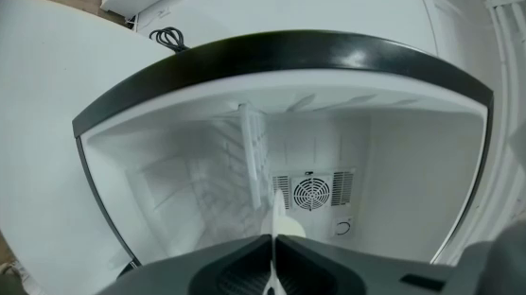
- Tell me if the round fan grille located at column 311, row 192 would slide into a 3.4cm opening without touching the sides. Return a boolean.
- false
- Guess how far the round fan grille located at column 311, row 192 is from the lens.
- 29.6cm
